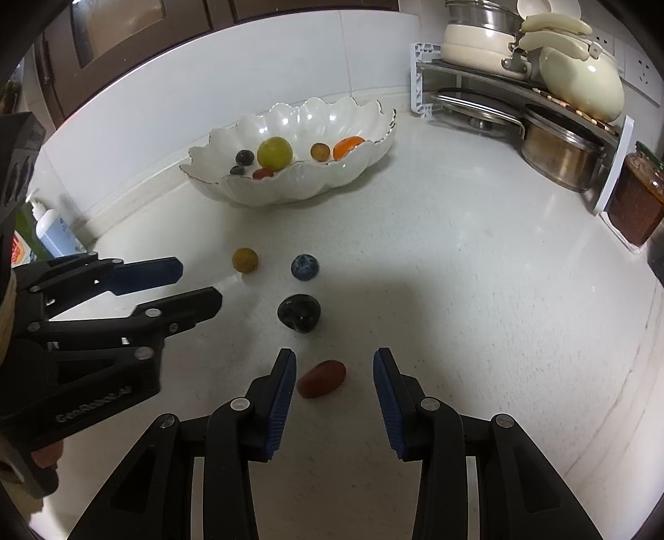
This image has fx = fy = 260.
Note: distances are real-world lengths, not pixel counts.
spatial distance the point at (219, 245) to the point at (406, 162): 10.2 inches
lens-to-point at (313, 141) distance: 14.9 inches
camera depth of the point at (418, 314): 7.0 inches
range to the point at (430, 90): 16.2 inches
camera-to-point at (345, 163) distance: 8.8 inches
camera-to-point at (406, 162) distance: 12.7 inches
